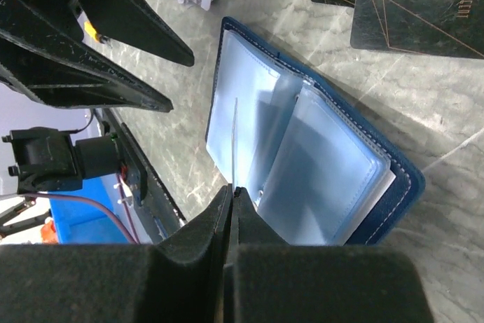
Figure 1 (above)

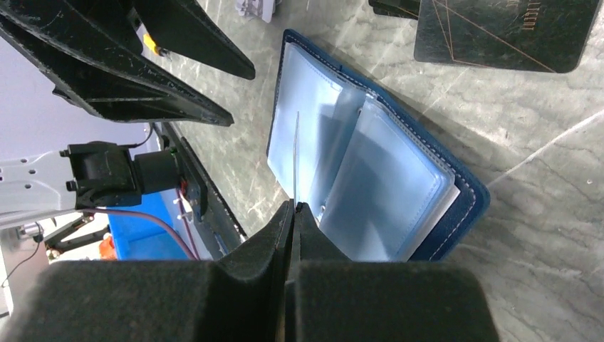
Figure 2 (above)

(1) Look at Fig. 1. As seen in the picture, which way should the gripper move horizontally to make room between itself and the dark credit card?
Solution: Left.
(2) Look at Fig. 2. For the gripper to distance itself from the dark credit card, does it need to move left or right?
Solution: Left.
